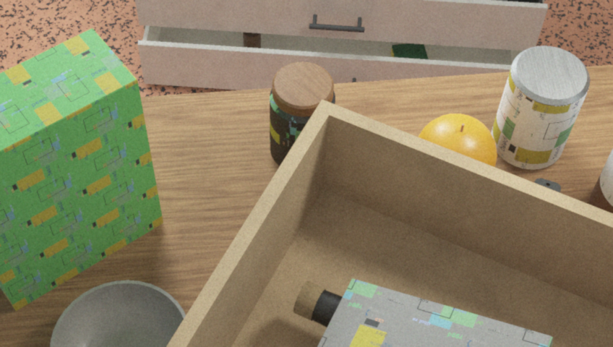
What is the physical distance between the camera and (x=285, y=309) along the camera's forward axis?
0.849m

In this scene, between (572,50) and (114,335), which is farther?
(572,50)

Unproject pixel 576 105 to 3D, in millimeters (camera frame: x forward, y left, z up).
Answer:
(874, -251, 63)

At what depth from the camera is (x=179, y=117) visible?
977 millimetres

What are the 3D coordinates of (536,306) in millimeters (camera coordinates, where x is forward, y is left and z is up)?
(858, -209, -122)

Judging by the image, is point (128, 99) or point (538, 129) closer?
point (128, 99)

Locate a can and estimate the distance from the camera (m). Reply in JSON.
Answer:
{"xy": [539, 106], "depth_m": 0.868}

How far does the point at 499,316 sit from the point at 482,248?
0.216 feet

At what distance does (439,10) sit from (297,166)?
1.082 m

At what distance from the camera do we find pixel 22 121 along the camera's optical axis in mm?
704

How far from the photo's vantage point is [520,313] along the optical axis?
0.853 meters

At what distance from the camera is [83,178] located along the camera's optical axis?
0.774 m

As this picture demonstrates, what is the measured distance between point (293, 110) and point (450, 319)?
241mm

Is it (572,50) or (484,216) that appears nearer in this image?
(484,216)

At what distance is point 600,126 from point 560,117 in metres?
0.129

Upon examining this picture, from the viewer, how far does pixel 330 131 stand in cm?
84.9

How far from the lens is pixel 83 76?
2.400 feet

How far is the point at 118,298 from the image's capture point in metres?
0.833
